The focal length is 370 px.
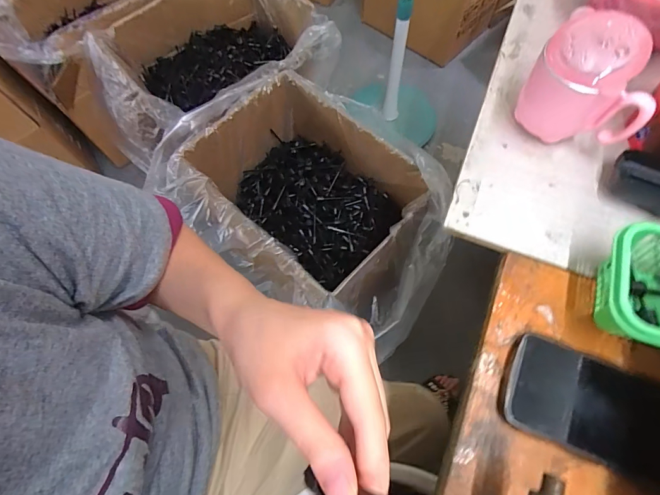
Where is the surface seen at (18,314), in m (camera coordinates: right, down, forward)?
(-0.156, 0.033, 0.183)

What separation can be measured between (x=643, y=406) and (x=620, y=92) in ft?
0.88

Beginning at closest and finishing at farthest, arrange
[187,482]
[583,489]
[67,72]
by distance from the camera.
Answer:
[583,489] → [187,482] → [67,72]

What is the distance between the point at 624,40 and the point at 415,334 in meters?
0.81

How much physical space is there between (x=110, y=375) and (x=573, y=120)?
1.467 feet

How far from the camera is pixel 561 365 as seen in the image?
0.30m

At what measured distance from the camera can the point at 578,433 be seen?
0.28 meters

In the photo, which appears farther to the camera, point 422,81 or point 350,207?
point 422,81

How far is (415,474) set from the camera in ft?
1.43

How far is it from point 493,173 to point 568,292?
13.9 cm

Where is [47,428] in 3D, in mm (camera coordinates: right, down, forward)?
(-151, 97, 196)

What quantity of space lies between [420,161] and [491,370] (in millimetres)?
457

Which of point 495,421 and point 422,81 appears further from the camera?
point 422,81

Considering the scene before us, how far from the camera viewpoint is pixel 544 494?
8.66 inches

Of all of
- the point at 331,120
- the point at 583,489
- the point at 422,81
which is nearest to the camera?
the point at 583,489

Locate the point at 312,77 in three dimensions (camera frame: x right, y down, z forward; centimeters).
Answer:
(-4.2, -41.9, 90.4)

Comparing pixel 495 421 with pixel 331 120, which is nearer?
pixel 495 421

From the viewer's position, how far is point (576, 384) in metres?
0.30

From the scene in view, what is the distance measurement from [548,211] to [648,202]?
0.10 metres

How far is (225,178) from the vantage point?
2.922 feet

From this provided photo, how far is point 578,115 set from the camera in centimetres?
35.1

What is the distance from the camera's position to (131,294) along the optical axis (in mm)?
269

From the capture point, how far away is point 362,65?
1.40 meters
